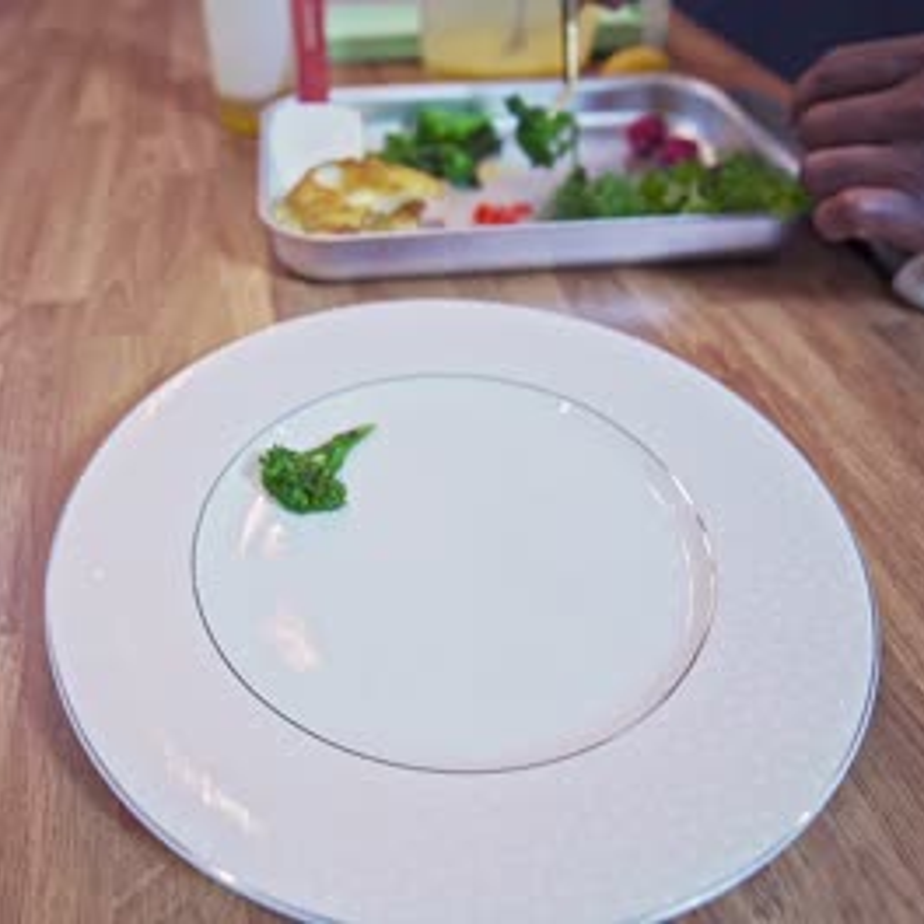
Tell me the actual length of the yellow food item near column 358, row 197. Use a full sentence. The estimate for the length of the yellow food item near column 358, row 197 is 8.5 centimetres.
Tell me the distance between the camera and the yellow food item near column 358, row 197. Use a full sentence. From where the picture was taken, the yellow food item near column 358, row 197 is about 52.2 centimetres away.
